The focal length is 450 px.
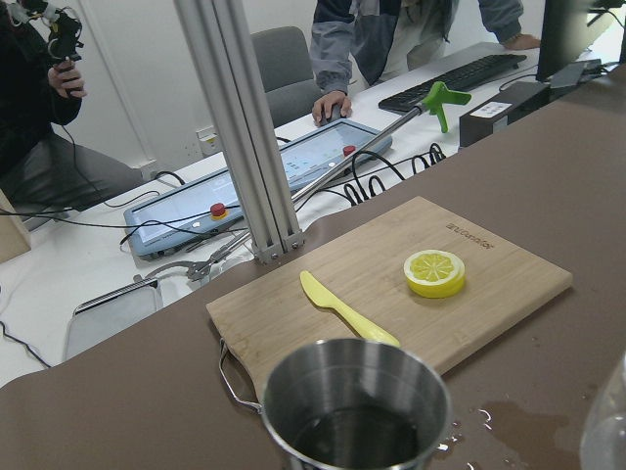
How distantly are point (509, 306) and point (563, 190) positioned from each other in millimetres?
251

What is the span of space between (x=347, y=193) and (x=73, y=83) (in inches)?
28.64

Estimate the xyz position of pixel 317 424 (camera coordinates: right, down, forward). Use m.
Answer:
(0.002, 0.115, 0.280)

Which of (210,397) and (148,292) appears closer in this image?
(210,397)

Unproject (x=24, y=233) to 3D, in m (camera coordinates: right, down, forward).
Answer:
(-0.663, -0.010, 1.043)

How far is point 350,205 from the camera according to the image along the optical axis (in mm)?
824

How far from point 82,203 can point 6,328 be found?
1.713 feet

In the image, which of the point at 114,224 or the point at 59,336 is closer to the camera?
the point at 59,336

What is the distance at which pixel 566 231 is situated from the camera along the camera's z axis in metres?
0.54

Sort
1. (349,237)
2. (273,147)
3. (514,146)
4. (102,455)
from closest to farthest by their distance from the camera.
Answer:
(102,455) < (273,147) < (349,237) < (514,146)

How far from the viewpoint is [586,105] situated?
79.5cm

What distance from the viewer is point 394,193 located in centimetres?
68.6

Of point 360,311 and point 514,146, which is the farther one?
point 514,146

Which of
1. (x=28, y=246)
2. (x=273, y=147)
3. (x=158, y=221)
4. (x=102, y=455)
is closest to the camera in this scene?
(x=102, y=455)

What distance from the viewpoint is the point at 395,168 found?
2.980ft

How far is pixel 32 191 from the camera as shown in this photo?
1229 millimetres

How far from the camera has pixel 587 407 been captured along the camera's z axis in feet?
1.19

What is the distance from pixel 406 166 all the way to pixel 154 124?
1784 millimetres

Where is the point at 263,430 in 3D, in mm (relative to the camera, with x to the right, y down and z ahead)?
(-45, 173, 409)

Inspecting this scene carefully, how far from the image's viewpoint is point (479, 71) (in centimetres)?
127.2

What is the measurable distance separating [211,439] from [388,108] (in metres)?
1.02

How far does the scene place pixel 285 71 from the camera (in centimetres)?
205.4

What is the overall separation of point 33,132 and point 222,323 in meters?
1.06
